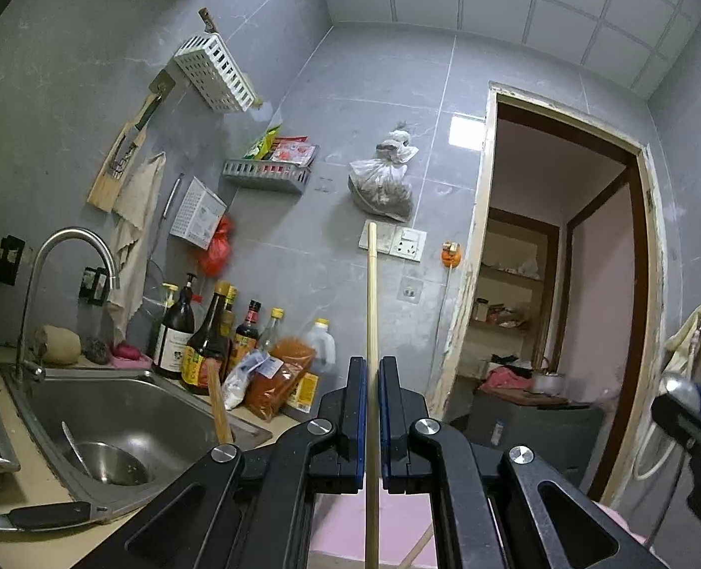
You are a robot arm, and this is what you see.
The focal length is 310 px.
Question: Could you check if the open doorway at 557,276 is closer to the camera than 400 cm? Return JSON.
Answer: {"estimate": true}

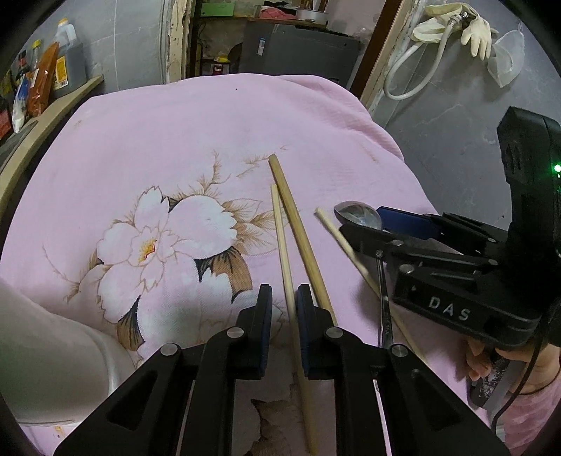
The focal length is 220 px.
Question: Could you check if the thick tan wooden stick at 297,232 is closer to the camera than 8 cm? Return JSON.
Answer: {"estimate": false}

